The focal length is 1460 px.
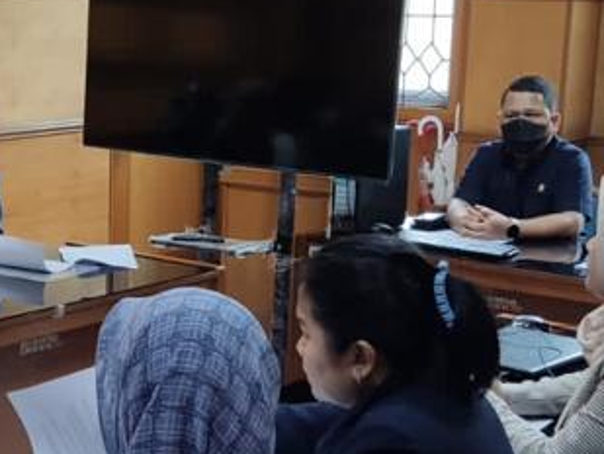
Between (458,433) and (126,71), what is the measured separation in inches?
104

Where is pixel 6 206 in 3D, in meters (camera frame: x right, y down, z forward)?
(-1.17, -0.09, 5.72)

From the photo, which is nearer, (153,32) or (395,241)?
(395,241)

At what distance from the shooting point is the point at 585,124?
7.34 meters

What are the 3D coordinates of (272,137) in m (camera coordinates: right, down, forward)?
(-0.08, -0.24, 4.01)

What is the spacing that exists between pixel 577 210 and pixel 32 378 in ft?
6.22

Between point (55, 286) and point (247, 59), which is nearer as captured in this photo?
point (55, 286)

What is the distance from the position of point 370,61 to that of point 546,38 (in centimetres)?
358

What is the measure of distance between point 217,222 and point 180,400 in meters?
4.09

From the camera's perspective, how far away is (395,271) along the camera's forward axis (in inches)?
72.8

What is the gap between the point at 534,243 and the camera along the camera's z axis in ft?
14.1

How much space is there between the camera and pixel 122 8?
423cm

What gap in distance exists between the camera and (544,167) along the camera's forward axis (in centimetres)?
453

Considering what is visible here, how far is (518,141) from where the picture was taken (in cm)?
451

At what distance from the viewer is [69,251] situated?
12.2 feet

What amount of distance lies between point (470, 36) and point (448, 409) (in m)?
5.77

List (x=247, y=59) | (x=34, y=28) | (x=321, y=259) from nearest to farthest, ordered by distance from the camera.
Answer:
(x=321, y=259) < (x=247, y=59) < (x=34, y=28)

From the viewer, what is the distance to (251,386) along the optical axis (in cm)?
144

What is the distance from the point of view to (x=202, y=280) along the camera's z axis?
374 cm

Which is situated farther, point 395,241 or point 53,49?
point 53,49

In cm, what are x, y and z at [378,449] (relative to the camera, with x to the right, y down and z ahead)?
(9, 27, 179)

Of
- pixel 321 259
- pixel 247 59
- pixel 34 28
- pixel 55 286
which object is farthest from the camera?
pixel 34 28

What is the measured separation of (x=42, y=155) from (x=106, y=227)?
1.90ft
